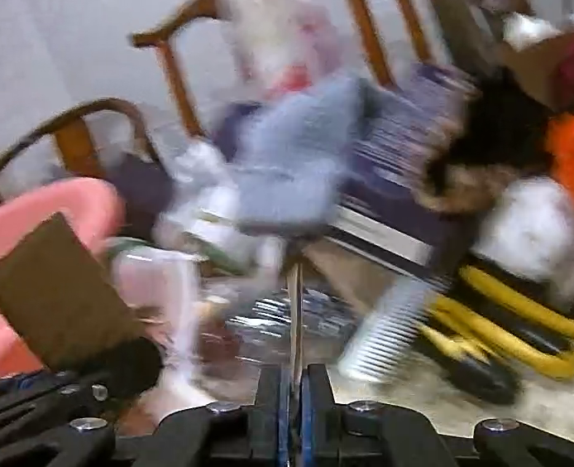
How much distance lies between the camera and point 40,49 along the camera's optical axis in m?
1.568

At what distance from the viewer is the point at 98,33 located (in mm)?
1505

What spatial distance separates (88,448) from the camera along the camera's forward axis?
0.078 m

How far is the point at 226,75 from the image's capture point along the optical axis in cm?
146.5

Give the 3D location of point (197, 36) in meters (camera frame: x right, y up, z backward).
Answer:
(-0.217, 0.475, -1.435)

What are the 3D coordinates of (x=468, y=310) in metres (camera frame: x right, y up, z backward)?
(0.084, -0.036, -0.279)

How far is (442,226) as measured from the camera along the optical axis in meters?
0.271

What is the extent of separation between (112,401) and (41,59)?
1649mm

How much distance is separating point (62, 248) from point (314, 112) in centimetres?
21.6

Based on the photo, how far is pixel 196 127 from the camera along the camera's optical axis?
1158 mm

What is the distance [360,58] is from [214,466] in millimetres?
1352

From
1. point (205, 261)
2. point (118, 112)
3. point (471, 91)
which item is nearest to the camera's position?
point (471, 91)

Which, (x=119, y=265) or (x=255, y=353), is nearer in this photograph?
(x=255, y=353)

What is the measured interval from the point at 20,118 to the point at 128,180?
135.1cm

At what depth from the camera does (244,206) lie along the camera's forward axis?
33.4cm

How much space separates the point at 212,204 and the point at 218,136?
0.064 meters

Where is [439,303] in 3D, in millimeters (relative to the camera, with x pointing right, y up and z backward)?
(73, -34, -291)

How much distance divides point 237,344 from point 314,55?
310 mm

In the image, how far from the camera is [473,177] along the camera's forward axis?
25.7 cm

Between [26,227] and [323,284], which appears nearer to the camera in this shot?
[323,284]

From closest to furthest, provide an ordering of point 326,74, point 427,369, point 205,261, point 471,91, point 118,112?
point 471,91 → point 427,369 → point 205,261 → point 326,74 → point 118,112

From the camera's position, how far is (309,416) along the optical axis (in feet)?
0.330
